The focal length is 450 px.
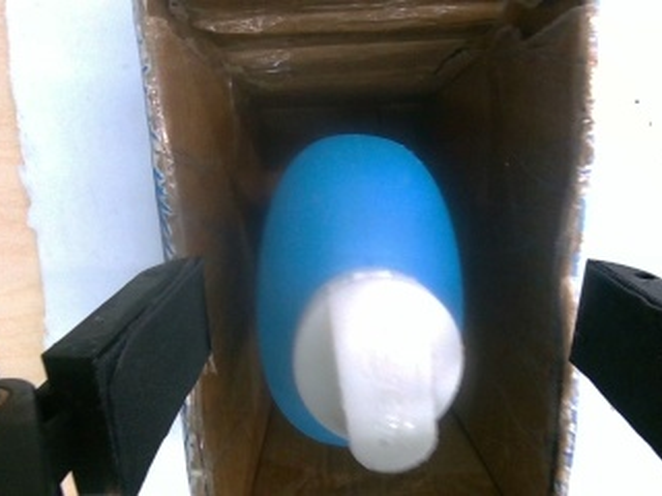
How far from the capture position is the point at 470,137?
0.169 meters

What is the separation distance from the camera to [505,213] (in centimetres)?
14.2

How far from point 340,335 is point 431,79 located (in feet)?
0.510

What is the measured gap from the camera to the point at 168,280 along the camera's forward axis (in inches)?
3.30

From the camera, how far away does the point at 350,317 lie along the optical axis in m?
0.081

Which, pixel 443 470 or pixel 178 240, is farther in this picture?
pixel 443 470

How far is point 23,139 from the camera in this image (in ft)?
0.886

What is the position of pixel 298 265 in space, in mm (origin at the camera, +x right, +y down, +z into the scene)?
(-7, 4, 104)

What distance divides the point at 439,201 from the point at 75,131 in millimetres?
240

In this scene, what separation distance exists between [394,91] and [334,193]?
134 millimetres

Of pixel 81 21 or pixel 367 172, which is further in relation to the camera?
pixel 81 21

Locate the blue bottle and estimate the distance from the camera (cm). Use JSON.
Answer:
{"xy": [358, 280], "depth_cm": 8.7}

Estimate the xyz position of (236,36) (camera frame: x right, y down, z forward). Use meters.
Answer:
(-0.029, -0.065, 0.138)

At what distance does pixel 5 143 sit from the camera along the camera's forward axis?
273 millimetres

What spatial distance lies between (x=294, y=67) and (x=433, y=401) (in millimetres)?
139

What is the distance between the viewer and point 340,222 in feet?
0.345

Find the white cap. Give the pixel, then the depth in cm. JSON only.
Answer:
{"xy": [379, 366], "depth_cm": 7.9}

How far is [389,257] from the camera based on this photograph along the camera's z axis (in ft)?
0.328

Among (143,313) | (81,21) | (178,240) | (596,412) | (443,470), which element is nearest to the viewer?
(143,313)
